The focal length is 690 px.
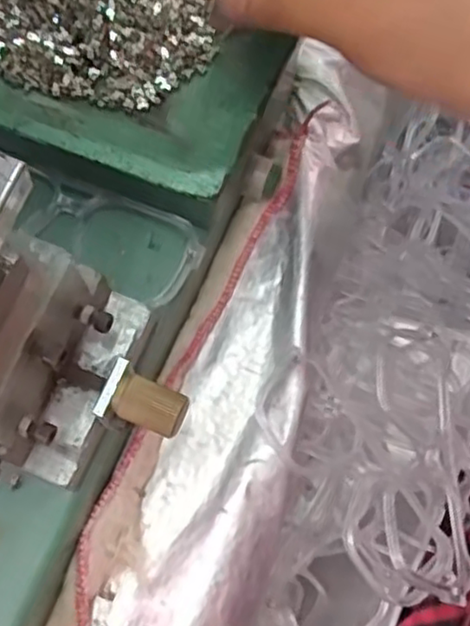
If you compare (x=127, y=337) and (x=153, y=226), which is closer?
(x=127, y=337)

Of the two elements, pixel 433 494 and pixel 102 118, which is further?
pixel 433 494

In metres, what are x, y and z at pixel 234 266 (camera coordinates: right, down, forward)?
(-0.001, -0.026, 0.385)

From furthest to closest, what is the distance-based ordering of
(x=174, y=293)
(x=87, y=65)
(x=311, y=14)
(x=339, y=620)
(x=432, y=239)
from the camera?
(x=432, y=239), (x=339, y=620), (x=87, y=65), (x=174, y=293), (x=311, y=14)

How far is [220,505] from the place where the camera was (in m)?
0.339

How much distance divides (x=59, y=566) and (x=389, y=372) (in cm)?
23.1

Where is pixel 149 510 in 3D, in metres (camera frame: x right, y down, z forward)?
(-0.043, 0.098, 0.344)

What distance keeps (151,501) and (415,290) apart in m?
0.357

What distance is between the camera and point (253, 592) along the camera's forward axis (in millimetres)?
337

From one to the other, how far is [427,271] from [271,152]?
25.7cm

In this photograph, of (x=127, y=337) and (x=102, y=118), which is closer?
(x=127, y=337)

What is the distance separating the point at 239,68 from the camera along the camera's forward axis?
1.161 feet

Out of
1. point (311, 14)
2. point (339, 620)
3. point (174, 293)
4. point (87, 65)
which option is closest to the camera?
point (311, 14)

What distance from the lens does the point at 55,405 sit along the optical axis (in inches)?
11.19

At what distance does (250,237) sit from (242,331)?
2.19 inches

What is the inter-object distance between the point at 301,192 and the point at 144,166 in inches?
4.30

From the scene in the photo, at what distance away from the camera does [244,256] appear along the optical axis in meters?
0.388

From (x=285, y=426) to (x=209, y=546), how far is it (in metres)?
0.069

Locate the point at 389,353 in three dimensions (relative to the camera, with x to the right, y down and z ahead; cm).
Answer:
(9.7, 2.5, 44.7)

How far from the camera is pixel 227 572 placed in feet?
1.086

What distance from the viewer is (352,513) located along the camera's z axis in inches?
14.24

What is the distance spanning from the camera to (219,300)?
37.7 cm

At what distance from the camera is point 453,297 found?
24.04 inches
